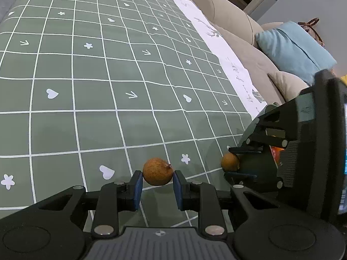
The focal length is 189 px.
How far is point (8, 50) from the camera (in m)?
0.172
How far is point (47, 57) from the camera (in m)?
0.201
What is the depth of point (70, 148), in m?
0.169
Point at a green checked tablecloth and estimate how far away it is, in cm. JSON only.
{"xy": [83, 93], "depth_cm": 20.5}
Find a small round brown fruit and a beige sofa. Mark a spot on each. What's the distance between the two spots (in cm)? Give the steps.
Small round brown fruit: at (158, 172), depth: about 14.5 cm
Beige sofa: at (232, 35), depth: about 70.2 cm
Gap across the image: about 54.7 cm
Depth gap = 70.2 - 14.5 = 55.7 cm
Distance = sqrt(gap across the image^2 + depth gap^2) = sqrt(54.7^2 + 55.7^2) = 78.1 cm
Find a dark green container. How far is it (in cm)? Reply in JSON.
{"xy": [257, 165], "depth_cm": 21.7}
